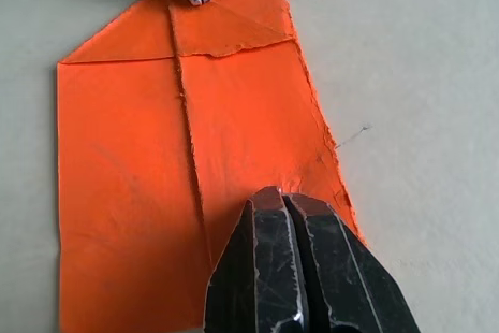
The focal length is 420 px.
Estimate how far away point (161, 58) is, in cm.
12.7
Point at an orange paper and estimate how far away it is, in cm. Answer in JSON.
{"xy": [189, 112], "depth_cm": 11.8}
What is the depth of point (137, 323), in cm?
9.5
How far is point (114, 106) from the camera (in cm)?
11.9
